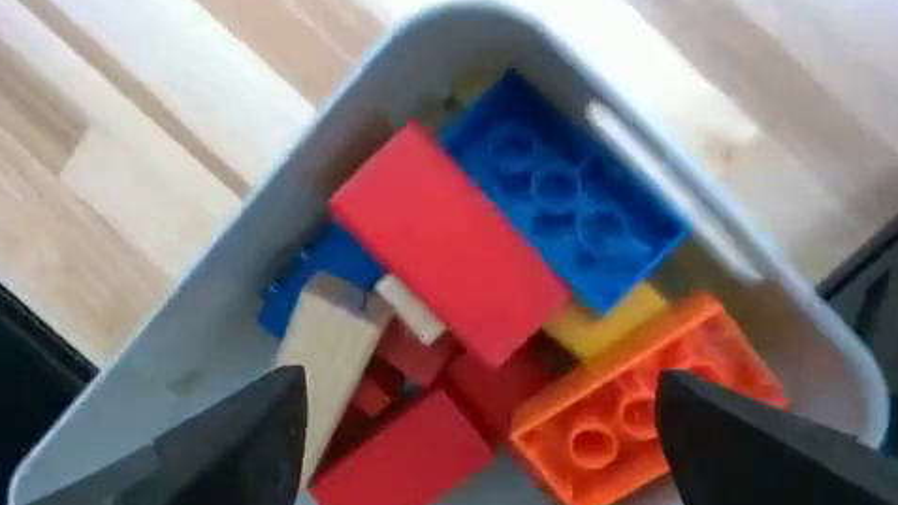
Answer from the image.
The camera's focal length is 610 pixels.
To aim the arm at the blue block at [586, 211], jog it three centimetres right and two centimetres up.
In my own camera frame, to point at the orange block at [582, 432] I have to go down.
The planar move that aligns the end effector with the red block at [411, 206] is two centimetres left and two centimetres up.
To line up with the orange block at [582, 432], the gripper must shift right.
The gripper's remaining advance to be level with the blue block at [586, 211] is six centimetres.
